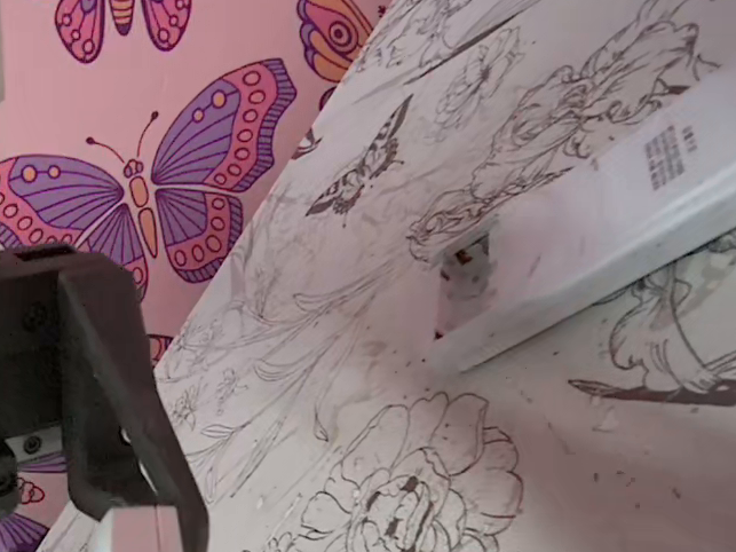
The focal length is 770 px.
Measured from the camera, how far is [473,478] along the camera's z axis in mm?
284

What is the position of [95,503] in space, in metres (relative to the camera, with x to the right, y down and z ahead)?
(-0.071, 0.056, 0.193)

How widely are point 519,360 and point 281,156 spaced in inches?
17.39

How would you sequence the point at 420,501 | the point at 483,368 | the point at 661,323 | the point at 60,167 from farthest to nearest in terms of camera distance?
the point at 60,167 > the point at 483,368 > the point at 420,501 > the point at 661,323

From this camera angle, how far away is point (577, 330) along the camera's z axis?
0.967 feet

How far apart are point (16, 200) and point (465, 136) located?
37.2cm

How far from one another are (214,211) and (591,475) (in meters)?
0.488

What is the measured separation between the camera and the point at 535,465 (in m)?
0.268

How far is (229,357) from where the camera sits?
1.664 ft

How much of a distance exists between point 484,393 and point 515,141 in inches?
5.28

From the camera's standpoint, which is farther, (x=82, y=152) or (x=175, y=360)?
(x=82, y=152)

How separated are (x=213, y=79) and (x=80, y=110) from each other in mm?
114

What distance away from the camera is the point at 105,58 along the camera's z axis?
0.629 meters

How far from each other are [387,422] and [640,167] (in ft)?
0.404

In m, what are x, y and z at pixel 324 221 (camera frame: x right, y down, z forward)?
(-0.031, -0.031, 0.514)

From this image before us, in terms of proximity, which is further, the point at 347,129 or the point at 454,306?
the point at 347,129

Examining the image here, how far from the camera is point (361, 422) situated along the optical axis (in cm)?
35.3

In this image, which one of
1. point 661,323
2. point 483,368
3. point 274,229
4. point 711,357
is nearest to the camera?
point 711,357

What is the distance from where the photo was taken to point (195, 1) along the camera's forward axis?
2.155 feet

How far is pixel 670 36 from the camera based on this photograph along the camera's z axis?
360 mm

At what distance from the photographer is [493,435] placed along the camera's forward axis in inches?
11.40

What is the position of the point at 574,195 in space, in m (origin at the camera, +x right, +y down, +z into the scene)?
(0.066, -0.024, 0.311)
